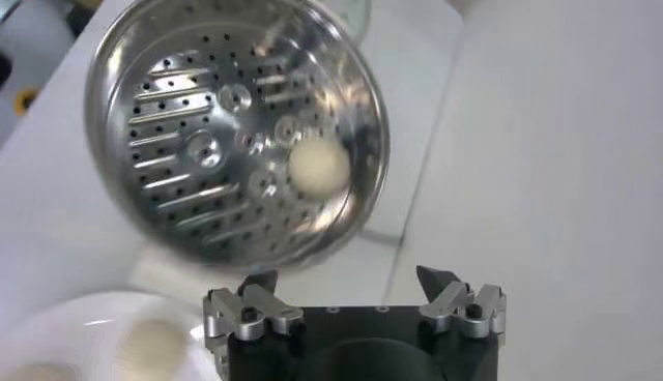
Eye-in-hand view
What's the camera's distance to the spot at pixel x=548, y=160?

About 17.9in.

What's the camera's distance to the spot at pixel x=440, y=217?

About 23.2in.

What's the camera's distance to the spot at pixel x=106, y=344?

About 17.0in.

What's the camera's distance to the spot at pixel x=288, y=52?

About 17.0in.

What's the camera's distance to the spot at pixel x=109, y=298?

About 17.0in.

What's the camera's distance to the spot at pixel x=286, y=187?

About 16.5in.

